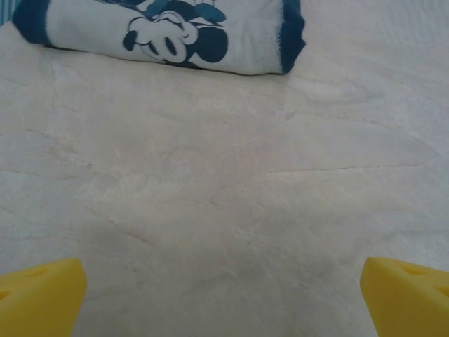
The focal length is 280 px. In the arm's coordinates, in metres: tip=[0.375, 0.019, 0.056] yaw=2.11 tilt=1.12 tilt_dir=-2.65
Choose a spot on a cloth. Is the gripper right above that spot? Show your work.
Cloth: pixel (251, 36)
Going straight down, the gripper lands at: (214, 300)
Error right in the picture ≈ 0.023 m
Error up in the picture ≈ 0.167 m
Picture right, in the arm's axes = (cos(yaw), sin(yaw)) = (cos(2.11), sin(2.11)) = (-0.513, 0.858)
Picture up, in the arm's axes = (-sin(yaw), cos(yaw)) = (-0.858, -0.513)
Move = error right × picture right + error up × picture up = 0.023 × (-0.513, 0.858) + 0.167 × (-0.858, -0.513) = (-0.155, -0.066) m
Target = tip + move = (0.375, 0.019) + (-0.155, -0.066) = (0.220, -0.047) m
Distance to move = √((-0.155)² + (-0.066)²) = 0.168 m
Lined up (within 0.02 m)? 0.168 ≥ 0.02, so no
